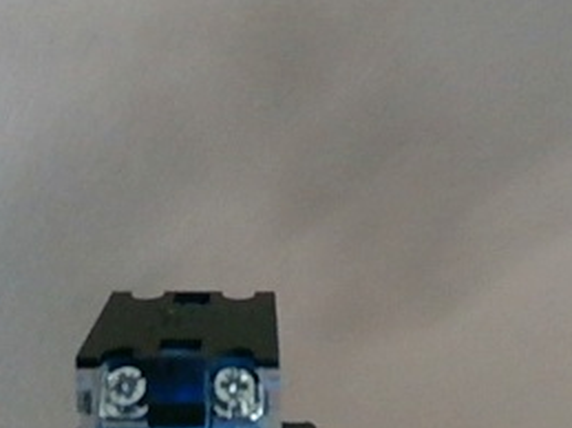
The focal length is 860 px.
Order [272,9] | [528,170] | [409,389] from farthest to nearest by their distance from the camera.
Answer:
[409,389], [528,170], [272,9]

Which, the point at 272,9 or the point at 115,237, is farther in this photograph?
the point at 115,237

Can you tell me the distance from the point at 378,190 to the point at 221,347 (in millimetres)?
103

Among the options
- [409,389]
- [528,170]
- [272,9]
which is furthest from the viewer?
[409,389]

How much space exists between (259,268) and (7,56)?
3.39 inches

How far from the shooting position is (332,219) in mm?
230

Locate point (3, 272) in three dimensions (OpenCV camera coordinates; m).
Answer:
(-0.077, 0.016, 0.231)

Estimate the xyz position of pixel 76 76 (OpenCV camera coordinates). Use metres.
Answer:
(-0.053, -0.035, 0.211)

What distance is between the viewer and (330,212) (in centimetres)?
22.9

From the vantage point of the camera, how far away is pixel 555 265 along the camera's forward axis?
239 millimetres

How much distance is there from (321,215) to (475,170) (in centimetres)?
4.2

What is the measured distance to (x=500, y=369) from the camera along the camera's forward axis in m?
0.251

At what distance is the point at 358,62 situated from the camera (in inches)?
8.41

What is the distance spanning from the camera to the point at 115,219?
8.92 inches

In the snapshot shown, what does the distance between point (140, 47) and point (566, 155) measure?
0.374ft

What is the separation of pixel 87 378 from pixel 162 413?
13 mm

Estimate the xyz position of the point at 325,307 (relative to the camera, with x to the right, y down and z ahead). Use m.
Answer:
(0.011, 0.026, 0.240)

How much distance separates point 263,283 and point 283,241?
0.044 ft

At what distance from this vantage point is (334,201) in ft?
0.748

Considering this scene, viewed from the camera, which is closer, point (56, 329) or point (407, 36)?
point (407, 36)

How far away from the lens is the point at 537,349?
0.249 meters

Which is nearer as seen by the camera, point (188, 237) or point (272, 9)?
point (272, 9)

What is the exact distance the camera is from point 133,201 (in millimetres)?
225
